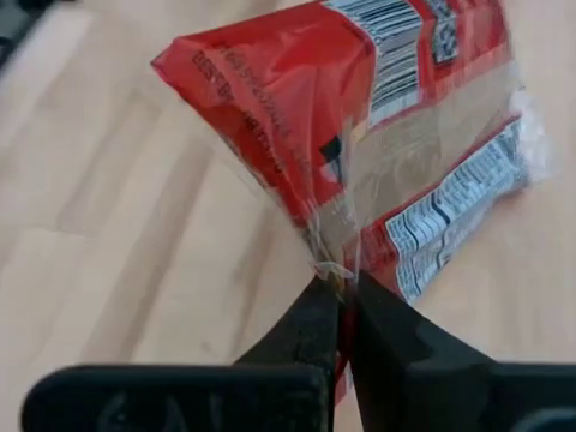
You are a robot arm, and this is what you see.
Distance, the surface at [378, 57] to the surface at [58, 255]? (in centimetres) Reply in plain English.

Approximately 19.0 cm.

Distance, the surface at [40, 373] to the surface at [259, 82]? (in centimetres) Reply in plain English.

Approximately 17.8 cm.

Distance, the surface at [375, 312] to the surface at [29, 53]? (in centimetres) Reply in plain English.

Approximately 32.4 cm.

how far away is the surface at [40, 373] from the camera in this shot
(in centimetres) Reply in plain English.

Close to 17.7 cm.

The surface at [375, 312] is how far from the camera? (in centimetres) Reply in plain English.

I'd estimate 7.6 cm.

